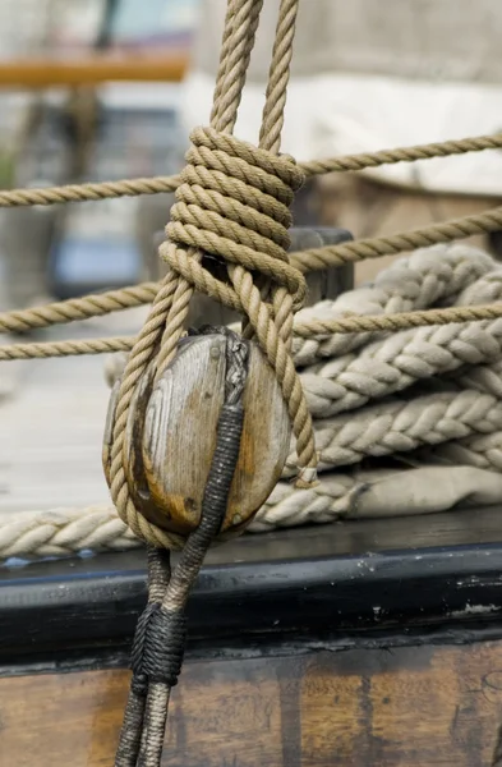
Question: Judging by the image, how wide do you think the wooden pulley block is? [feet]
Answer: 0.5 ft.

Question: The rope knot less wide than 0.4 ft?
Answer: Yes.

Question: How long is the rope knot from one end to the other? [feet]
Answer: 0.5 ft.

